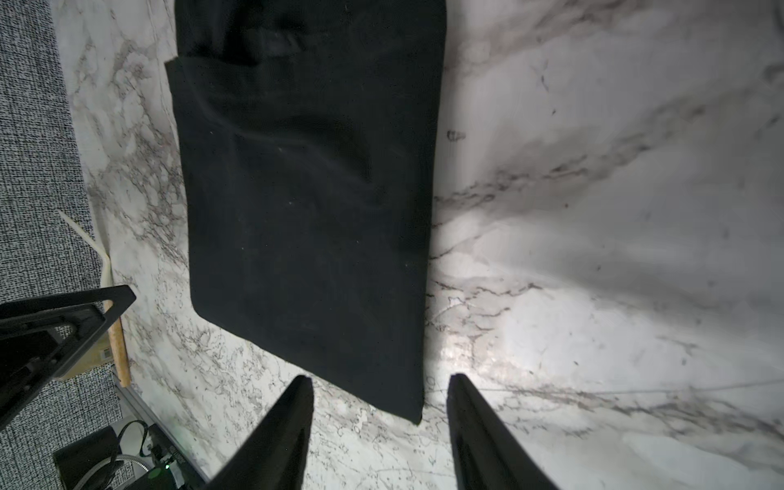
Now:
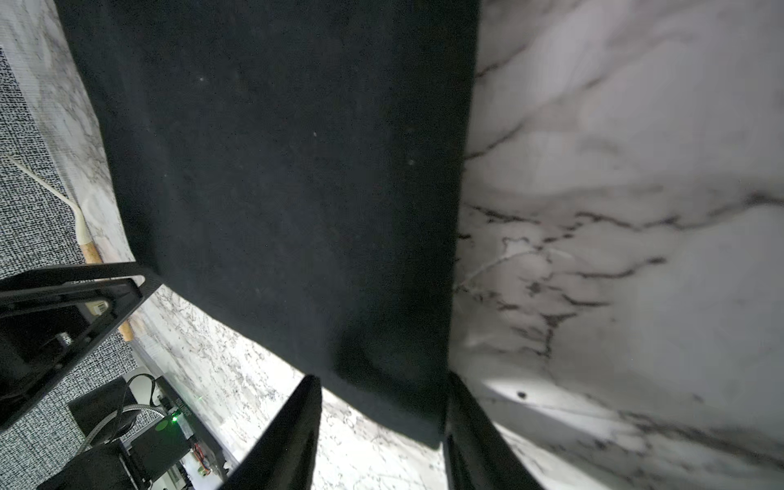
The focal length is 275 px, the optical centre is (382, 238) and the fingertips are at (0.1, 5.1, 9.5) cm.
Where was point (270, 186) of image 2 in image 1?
[324, 264]
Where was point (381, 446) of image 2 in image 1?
[380, 444]
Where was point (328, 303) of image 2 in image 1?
[355, 332]
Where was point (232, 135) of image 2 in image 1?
[304, 234]
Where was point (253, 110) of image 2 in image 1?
[321, 224]
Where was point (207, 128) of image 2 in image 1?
[286, 227]
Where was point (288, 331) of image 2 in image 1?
[325, 353]
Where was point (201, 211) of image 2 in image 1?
[269, 274]
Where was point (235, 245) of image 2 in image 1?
[296, 299]
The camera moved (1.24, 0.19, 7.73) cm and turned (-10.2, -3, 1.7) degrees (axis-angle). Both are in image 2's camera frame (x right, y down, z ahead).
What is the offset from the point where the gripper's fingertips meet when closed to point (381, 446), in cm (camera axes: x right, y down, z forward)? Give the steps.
Same point in image 1: (380, 444)
Lens distortion: small
Without the rotation = (380, 444) rotated by (10.2, 3, -1.7) degrees = (399, 376)
Shift in y = 376 - 446 = -70 px
Pixels from centre = 376 - 238 = 138 px
Depth = (focal length * move down - pixels from centre * move ahead) / shift = (275 * 0.19 - 138 * 7.73) / (-70) = (52.25 - 1066.74) / (-70) = -1014.49 / (-70) = 14.5 cm
Right of the camera ≈ -0.1 cm
Down from the camera ≈ 10.2 cm
Offset = (right, down, depth) - fingertips = (-0.1, 10.2, 14.5) - (0.1, 5.1, 9.5) = (-0.2, 5.1, 5.0) cm
Between the fingers? no
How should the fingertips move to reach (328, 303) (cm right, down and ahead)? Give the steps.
Same point in image 1: (355, 332)
Lens distortion: small
Without the rotation = (355, 332) rotated by (10.2, 3, -1.7) degrees = (372, 280)
Shift in x = 372 - 328 = 44 px
Pixels from centre = 372 - 382 = -10 px
Depth = (focal length * move right - pixels from centre * move ahead) / shift = (275 * 1.24 - (-10) * 7.73) / 44 = (341 - (-77.3)) / 44 = 418.3 / 44 = 9.5 cm
Right of the camera = (x - centre x) * depth / focal length = (328 - 382) * 9.5 / 275 = -1.9 cm
Down from the camera = (y - centre y) * depth / focal length = (303 - 238) * 9.5 / 275 = 2.2 cm
Offset = (right, down, depth) - fingertips = (-1.9, 2.2, 9.5) - (0.1, 5.1, 9.5) = (-2.0, -2.9, 0.0) cm
Between the fingers? no
